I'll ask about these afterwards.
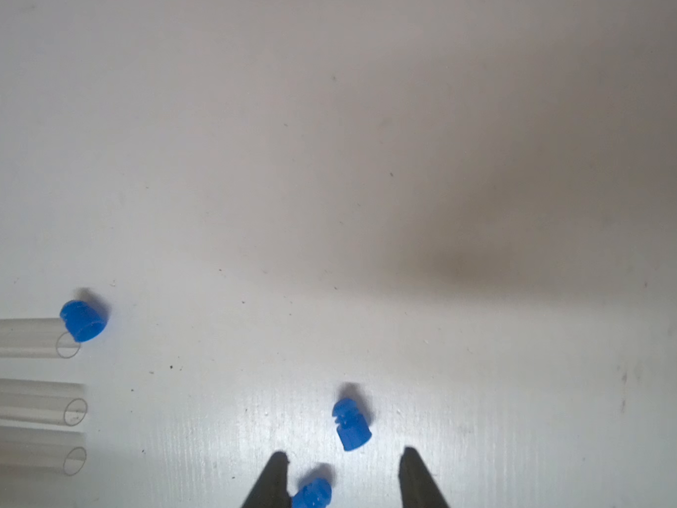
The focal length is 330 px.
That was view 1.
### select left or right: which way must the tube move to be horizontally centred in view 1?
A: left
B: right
B

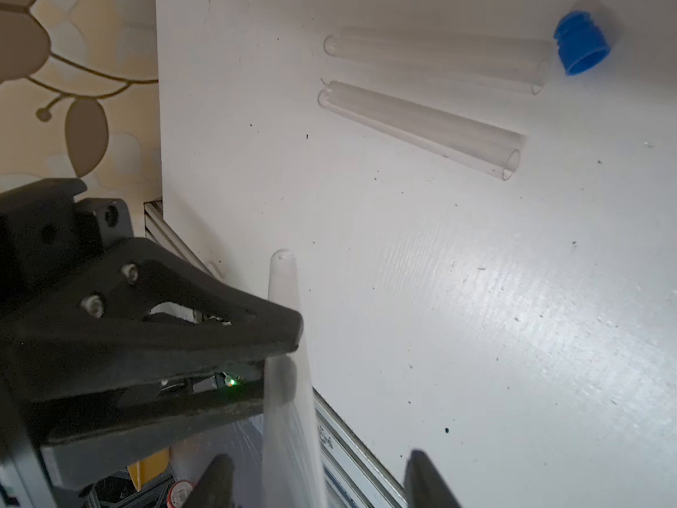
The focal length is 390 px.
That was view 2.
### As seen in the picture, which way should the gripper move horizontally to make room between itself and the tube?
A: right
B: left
B

